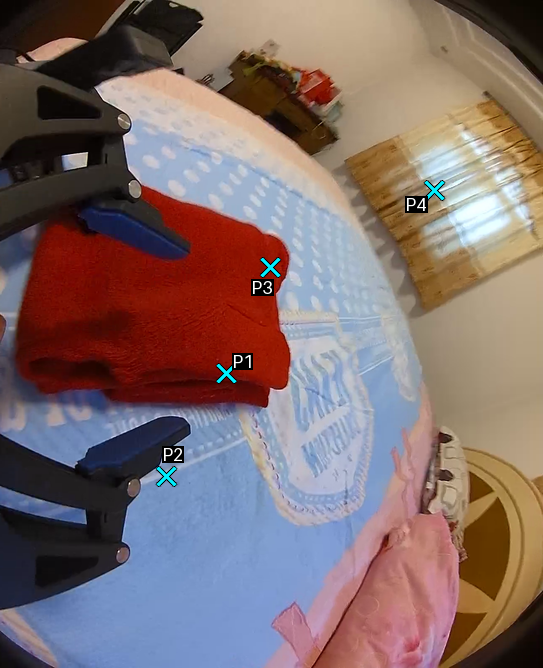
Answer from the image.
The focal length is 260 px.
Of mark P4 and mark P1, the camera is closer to mark P1.
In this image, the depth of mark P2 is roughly 16 centimetres.
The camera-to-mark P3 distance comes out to 29 centimetres.
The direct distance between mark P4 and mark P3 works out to 213 centimetres.
